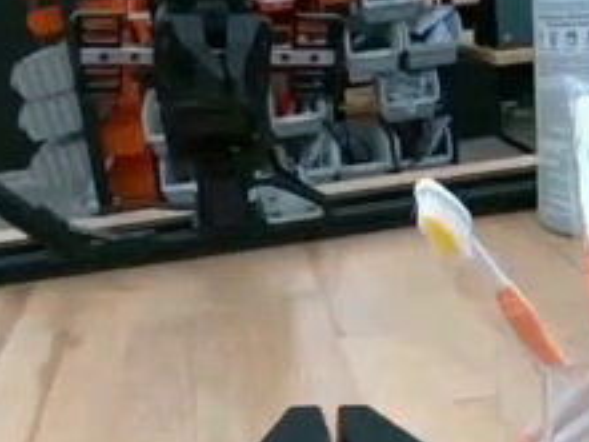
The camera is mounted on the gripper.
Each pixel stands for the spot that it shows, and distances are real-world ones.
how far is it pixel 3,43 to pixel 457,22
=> 7.8 ft
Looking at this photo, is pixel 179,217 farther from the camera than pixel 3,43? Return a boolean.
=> False
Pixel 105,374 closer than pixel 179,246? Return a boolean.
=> True
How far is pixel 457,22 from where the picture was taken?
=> 7.6 ft
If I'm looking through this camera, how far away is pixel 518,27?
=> 7.6 ft
